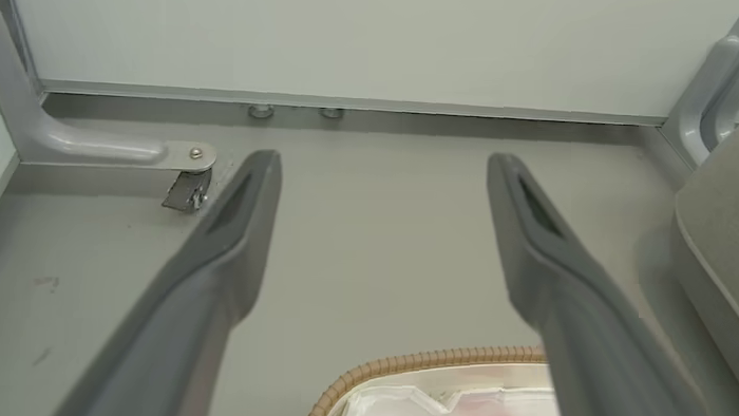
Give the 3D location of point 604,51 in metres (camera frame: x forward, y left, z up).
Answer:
(0.712, -0.342, 0.227)

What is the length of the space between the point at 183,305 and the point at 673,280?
2.526ft

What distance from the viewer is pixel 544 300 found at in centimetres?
8.1

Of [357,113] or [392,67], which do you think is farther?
[357,113]

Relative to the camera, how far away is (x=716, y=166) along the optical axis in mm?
562

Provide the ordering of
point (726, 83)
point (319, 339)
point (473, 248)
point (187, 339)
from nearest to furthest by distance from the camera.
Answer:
point (187, 339) < point (319, 339) < point (473, 248) < point (726, 83)

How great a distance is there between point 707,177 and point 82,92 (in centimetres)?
77.8

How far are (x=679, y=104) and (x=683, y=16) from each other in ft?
0.556

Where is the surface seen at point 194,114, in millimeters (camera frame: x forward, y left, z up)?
(763, 263, 143)

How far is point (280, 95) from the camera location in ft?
2.303

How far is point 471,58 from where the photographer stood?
0.693 m

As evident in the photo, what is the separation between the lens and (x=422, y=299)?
2.041 ft

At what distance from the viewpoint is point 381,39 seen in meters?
0.651

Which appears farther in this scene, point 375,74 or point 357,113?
point 357,113

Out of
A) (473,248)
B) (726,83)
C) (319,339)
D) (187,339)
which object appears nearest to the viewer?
(187,339)

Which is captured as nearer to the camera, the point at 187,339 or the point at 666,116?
the point at 187,339

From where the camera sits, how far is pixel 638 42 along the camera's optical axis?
0.708 meters

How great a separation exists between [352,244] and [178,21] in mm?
349

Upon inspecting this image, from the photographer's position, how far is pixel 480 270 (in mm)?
662

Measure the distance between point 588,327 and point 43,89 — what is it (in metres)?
0.755

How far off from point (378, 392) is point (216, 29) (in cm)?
45.9

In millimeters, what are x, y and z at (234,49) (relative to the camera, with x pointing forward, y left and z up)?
(637, 172, 205)

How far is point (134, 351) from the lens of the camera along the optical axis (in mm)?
67
